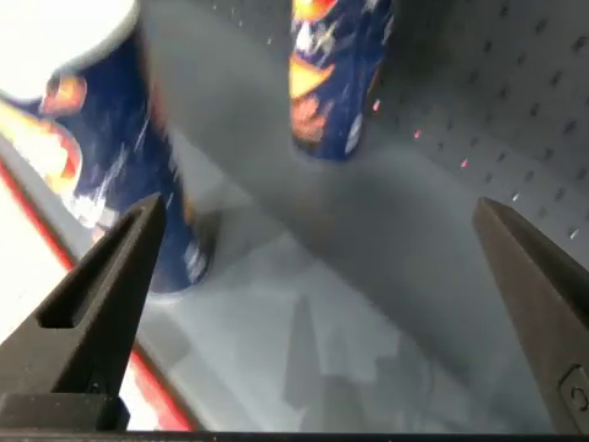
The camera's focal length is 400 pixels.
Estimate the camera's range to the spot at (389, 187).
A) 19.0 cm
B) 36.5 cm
B) 36.5 cm
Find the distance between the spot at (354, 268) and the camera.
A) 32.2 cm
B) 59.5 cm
A) 32.2 cm
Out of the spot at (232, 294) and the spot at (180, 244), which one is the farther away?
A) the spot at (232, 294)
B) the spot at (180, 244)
A) the spot at (232, 294)
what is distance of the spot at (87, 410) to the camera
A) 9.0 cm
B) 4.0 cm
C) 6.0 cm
C) 6.0 cm
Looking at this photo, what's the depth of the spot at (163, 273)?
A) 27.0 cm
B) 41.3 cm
A) 27.0 cm
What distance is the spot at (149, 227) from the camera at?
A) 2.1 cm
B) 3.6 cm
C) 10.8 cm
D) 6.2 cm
C) 10.8 cm
